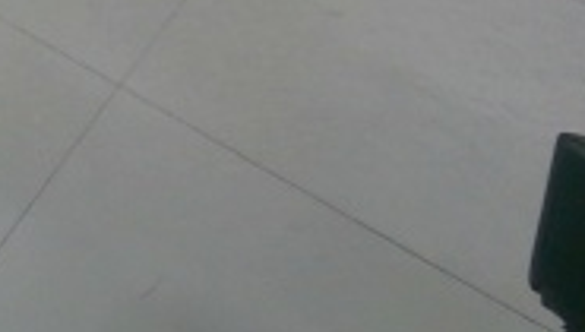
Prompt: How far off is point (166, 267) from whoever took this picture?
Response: The depth is 18.0 centimeters.

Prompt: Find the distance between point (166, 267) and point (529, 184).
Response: Approximately 9.8 centimeters.

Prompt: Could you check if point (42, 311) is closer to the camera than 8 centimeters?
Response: no

